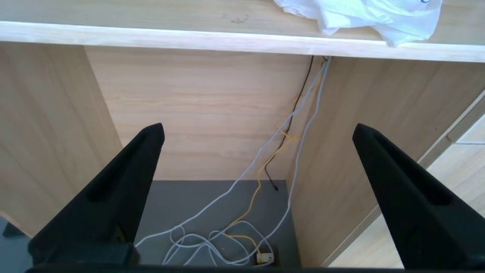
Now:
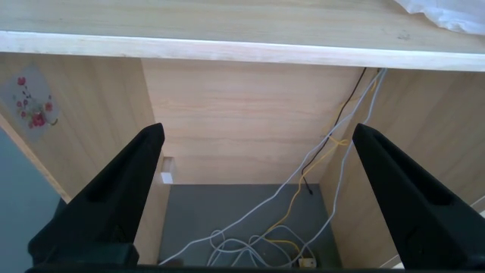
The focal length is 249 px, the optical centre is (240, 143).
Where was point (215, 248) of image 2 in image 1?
[174, 243]
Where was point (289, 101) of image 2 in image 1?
[240, 96]
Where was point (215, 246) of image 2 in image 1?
[174, 240]
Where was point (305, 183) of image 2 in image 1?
[268, 179]
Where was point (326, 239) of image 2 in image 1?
[285, 234]
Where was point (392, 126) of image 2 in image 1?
[334, 119]
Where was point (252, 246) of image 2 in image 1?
[211, 241]
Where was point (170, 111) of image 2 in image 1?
[122, 105]
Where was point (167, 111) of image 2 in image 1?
[121, 106]
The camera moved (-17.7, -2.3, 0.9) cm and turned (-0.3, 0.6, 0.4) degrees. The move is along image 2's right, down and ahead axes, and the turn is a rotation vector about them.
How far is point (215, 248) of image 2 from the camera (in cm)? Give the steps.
Match in image 1: (174, 243)
Lens distortion: small
Without the rotation = (174, 243) rotated by (0.3, -0.6, -0.4) degrees = (172, 242)
Disparity in x = 172 - 215 = -43 px
Pixels from centre = 172 - 240 = -68 px
Depth = (focal length * move right - pixels from centre * move ahead) / disparity = (249 * (-17.7) - (-68) * 0.9) / (-43) = (-4407.3 - (-61.2)) / (-43) = -4346.1 / (-43) = 101.1 cm
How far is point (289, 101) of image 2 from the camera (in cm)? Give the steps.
Match in image 1: (240, 96)
Lens distortion: small
Without the rotation = (240, 96) rotated by (0.3, -0.6, -0.4) degrees = (237, 95)
Disparity in x = 237 - 289 = -52 px
Pixels from centre = 237 - 240 = -3 px
Depth = (focal length * move right - pixels from centre * move ahead) / disparity = (249 * (-17.7) - (-3) * 0.9) / (-52) = (-4407.3 - (-2.7)) / (-52) = -4404.6 / (-52) = 84.7 cm
